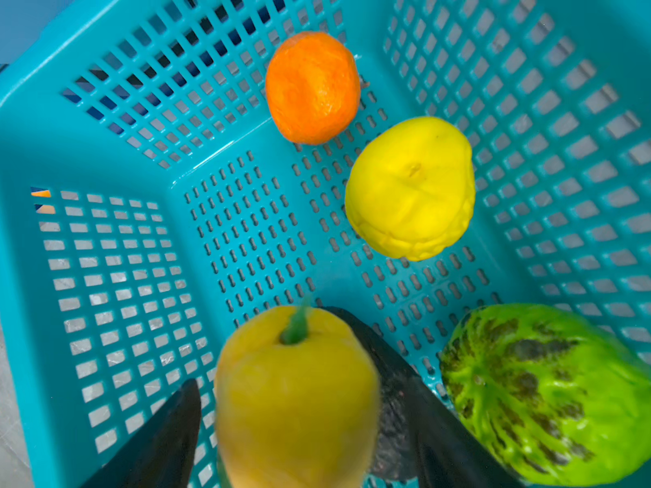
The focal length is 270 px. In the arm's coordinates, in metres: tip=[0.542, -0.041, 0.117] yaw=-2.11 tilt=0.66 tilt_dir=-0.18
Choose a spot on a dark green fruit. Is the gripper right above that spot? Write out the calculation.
Dark green fruit: pixel (556, 397)
Where the gripper would land: (336, 335)
Gap right in the picture ≈ 0.088 m
Gap up in the picture ≈ -0.003 m
Picture right, in the arm's axes = (cos(yaw), sin(yaw)) = (cos(-2.11), sin(-2.11)) = (-0.513, -0.858)
Picture up, in the arm's axes = (-sin(yaw), cos(yaw)) = (0.858, -0.513)
Move = gap right * picture right + gap up * picture up = 0.088 * (-0.513, -0.858) + (-0.003) * (0.858, -0.513) = (-0.048, -0.074) m
Target = tip + move = (0.542, -0.041) + (-0.048, -0.074) = (0.494, -0.115) m
Distance to move = sqrt((-0.048)^2 + (-0.074)^2) = 0.088 m
Lined up (within 0.02 m)? 0.088 >= 0.02, so no
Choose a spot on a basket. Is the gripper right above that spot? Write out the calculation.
Basket: pixel (162, 221)
Where the gripper would land: (336, 335)
Gap right in the picture ≈ -0.131 m
Gap up in the picture ≈ 0.078 m
Picture right, in the arm's axes = (cos(yaw), sin(yaw)) = (cos(-2.11), sin(-2.11)) = (-0.513, -0.858)
Picture up, in the arm's axes = (-sin(yaw), cos(yaw)) = (0.858, -0.513)
Move = gap right * picture right + gap up * picture up = -0.131 * (-0.513, -0.858) + 0.078 * (0.858, -0.513) = (0.134, 0.072) m
Target = tip + move = (0.542, -0.041) + (0.134, 0.072) = (0.676, 0.031) m
Distance to move = sqrt(0.134^2 + 0.072^2) = 0.152 m
Lined up (within 0.02 m)? 0.152 >= 0.02, so no
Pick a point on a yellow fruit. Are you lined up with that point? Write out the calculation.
Yellow fruit: pixel (409, 187)
Where the gripper would land: (336, 335)
Gap right in the picture ≈ 0.044 m
Gap up in the picture ≈ 0.075 m
Picture right, in the arm's axes = (cos(yaw), sin(yaw)) = (cos(-2.11), sin(-2.11)) = (-0.513, -0.858)
Picture up, in the arm's axes = (-sin(yaw), cos(yaw)) = (0.858, -0.513)
Move = gap right * picture right + gap up * picture up = 0.044 * (-0.513, -0.858) + 0.075 * (0.858, -0.513) = (0.042, -0.076) m
Target = tip + move = (0.542, -0.041) + (0.042, -0.076) = (0.584, -0.117) m
Distance to move = sqrt(0.042^2 + (-0.076)^2) = 0.087 m
Lined up (within 0.02 m)? 0.087 >= 0.02, so no
